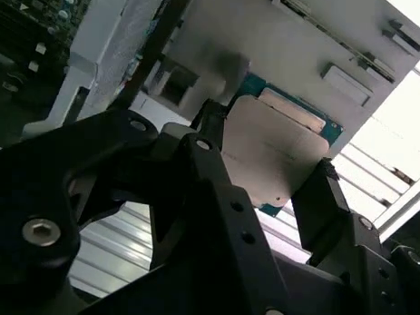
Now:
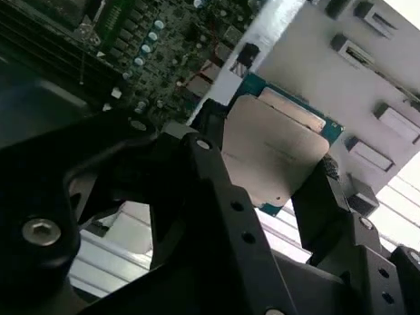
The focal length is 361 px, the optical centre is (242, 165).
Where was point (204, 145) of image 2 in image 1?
on the gripper
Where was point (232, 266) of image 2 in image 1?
on the gripper
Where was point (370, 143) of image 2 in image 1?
[317, 107]
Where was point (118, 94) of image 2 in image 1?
[43, 50]
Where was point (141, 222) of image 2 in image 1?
hidden
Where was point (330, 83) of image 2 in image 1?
[270, 39]
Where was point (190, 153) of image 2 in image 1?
on the gripper
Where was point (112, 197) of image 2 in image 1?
on the gripper
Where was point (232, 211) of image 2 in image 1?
on the gripper
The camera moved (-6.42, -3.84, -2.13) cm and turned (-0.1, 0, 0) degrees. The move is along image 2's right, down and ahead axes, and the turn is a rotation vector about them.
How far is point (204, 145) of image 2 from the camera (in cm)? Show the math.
Same point in image 1: it moves with the camera, so can't triangulate
Depth by eye ≈ 11.3 cm
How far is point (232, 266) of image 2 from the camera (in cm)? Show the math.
Same point in image 1: it moves with the camera, so can't triangulate
Depth by eye ≈ 7.0 cm
